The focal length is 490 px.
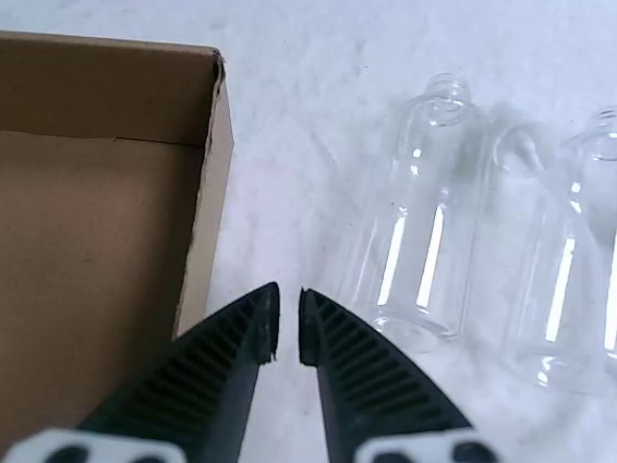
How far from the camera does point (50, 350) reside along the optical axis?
182 millimetres

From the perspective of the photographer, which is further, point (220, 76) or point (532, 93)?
point (532, 93)

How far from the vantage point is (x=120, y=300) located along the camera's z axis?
0.190 metres

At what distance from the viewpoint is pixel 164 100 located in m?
0.192

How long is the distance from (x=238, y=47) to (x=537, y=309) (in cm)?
18.1

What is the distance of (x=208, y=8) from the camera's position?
0.253 m

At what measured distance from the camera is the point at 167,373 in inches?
3.73

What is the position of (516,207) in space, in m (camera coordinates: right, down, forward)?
(0.089, -0.010, 0.211)

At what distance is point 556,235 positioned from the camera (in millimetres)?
206

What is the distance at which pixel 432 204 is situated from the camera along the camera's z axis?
0.210 m

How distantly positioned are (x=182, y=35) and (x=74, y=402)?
0.569ft

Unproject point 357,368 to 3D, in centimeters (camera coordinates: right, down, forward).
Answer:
(1.0, 2.7, 9.8)

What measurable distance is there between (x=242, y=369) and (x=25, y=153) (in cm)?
17.0

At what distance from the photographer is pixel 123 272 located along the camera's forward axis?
0.196m

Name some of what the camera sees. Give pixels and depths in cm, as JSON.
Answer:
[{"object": "box", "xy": [72, 242], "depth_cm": 20.0}]

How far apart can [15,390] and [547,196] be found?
0.735 feet
